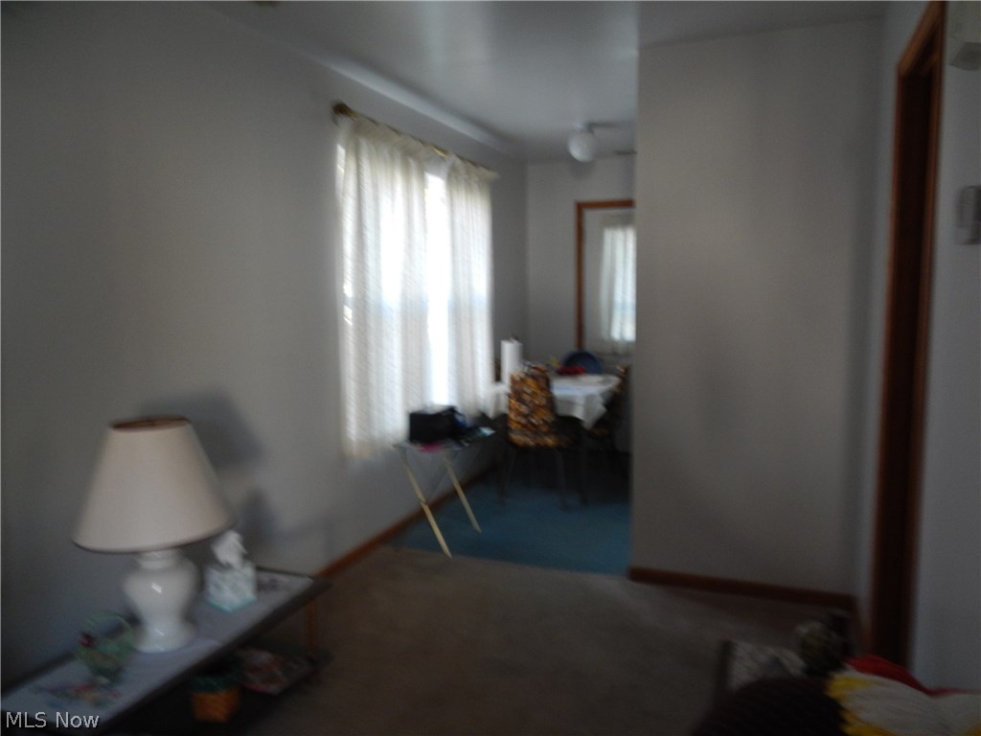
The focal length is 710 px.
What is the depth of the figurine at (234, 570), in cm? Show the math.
Edges: (228, 530), (232, 611)
True size ~ 25.8 cm
Size in the image = sqrt((232 - 228)**2 + (611 - 530)**2) = 81 px
Depth = focal length * true size / size in the image = 710 * 25.8 / 81 = 226.1 cm
